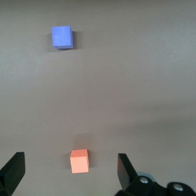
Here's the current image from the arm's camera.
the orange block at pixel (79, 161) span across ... 6.8 centimeters
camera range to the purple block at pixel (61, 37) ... 50.8 centimeters
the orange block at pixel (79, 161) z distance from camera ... 57.7 centimeters
